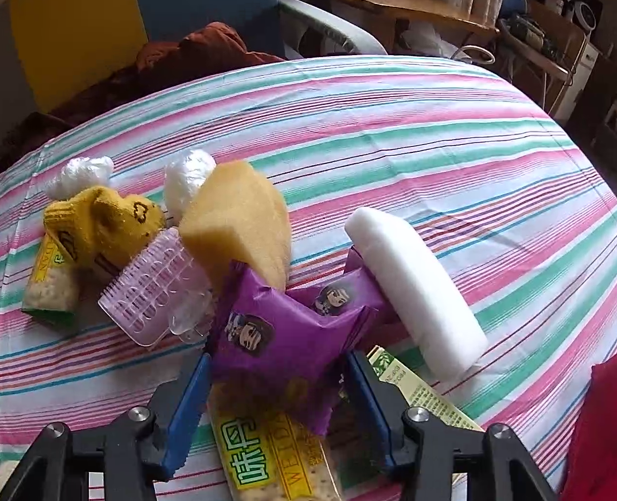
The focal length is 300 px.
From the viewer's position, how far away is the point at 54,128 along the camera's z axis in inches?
16.61

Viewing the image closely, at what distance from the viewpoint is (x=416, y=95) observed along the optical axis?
0.320 meters

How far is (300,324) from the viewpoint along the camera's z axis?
116 millimetres

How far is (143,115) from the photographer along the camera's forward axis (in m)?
0.287

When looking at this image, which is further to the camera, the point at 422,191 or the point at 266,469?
the point at 422,191

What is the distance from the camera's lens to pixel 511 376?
0.491 ft

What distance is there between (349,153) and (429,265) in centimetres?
13.9

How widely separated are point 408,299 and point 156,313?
0.420 ft

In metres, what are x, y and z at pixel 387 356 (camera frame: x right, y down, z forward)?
(0.037, 0.048, 0.129)

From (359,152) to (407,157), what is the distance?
0.044 meters

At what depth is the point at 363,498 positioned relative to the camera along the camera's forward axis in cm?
11.4

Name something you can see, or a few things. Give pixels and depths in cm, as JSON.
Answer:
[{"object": "purple snack packet", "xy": [284, 330], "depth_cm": 11.6}, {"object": "flat yellow-green paper box", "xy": [426, 394], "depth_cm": 11.8}]

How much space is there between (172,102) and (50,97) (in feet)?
2.263

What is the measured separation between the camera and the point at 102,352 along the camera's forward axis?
0.149 metres

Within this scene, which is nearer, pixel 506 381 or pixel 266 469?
pixel 266 469

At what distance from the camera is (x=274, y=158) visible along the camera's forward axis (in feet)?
0.800

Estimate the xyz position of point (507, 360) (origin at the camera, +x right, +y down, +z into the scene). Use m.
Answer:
(0.133, 0.067, 0.156)

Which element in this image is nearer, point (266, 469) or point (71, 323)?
point (266, 469)
